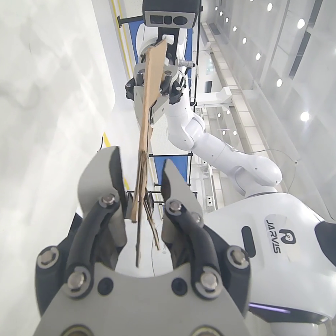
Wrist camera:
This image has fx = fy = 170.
1. Estimate how far from the lens pixel (276, 235) is. I need it in m.
0.40 m
2. Depth to pixel (124, 51), please. I need it in m.
2.62 m
3. depth of pixel (273, 136)
I need it in m.
4.78 m
4. What distance separates pixel (128, 134) from the camera in m?
2.83 m
5. Can you tell how far pixel (206, 82) is from the camera in m?
5.95 m
